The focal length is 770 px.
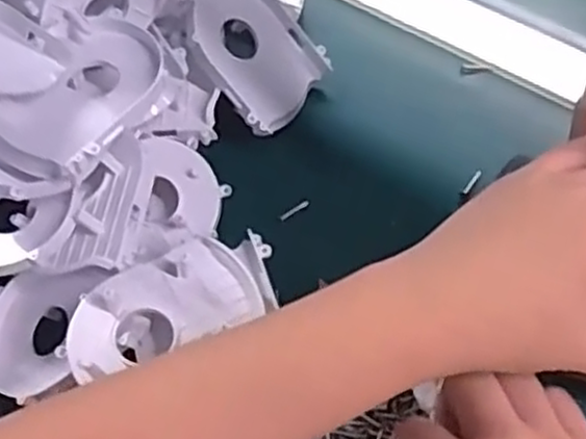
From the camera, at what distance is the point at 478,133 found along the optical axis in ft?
1.414

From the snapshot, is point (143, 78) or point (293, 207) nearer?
point (143, 78)

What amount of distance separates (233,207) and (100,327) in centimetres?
10.2

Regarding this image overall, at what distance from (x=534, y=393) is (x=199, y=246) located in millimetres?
155

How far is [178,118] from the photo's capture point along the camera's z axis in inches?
15.80

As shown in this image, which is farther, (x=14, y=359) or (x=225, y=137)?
(x=225, y=137)

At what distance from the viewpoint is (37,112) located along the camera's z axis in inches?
12.97

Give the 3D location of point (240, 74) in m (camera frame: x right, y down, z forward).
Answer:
(-0.027, -0.076, 0.405)

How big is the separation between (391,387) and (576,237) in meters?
0.082

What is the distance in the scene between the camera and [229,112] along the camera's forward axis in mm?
406

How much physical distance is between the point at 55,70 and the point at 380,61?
19.7cm

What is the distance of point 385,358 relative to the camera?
26.7 cm

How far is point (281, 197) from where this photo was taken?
0.407 m

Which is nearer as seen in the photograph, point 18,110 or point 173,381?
point 173,381

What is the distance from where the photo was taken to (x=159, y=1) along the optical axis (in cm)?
38.0

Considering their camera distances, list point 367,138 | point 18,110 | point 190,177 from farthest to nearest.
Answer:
point 367,138, point 190,177, point 18,110

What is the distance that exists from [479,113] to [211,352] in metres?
0.237

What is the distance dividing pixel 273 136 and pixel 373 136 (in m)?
0.057

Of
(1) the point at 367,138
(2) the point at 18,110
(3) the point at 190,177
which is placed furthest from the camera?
(1) the point at 367,138

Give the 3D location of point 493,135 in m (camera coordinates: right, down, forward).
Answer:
(0.112, -0.047, 0.430)

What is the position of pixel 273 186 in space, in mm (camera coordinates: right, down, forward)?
(-10, -17, 408)

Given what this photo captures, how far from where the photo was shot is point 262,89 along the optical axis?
1.351 ft

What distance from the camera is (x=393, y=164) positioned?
1.396 feet
